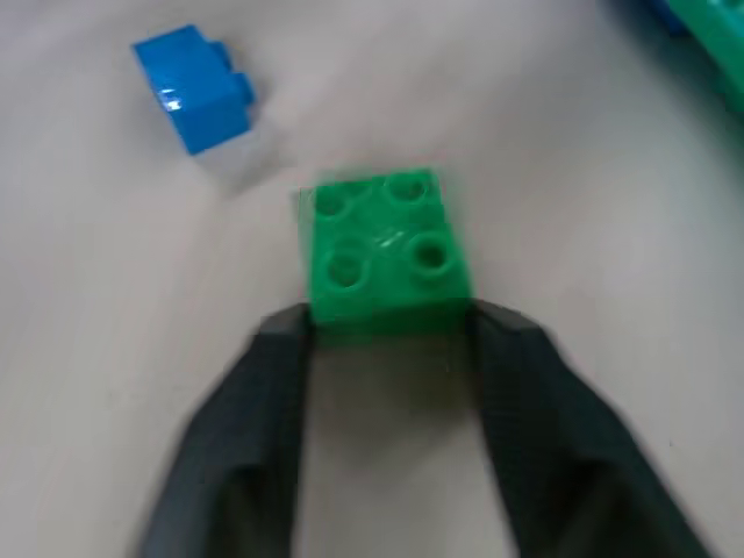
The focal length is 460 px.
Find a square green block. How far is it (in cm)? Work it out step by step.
Location: (384, 255)
Opposite edges: (373, 177), (395, 333)
Span in pixels = √((395 − 373)² + (333 − 177)²) = 158 px
Physical span ≈ 3.3 cm
Distance from the camera = focal length × physical span ÷ span in pixels = 460 × 3.3 ÷ 158 = 9.6 cm
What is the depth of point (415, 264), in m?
0.09
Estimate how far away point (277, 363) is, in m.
0.07
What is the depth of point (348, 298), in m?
0.09
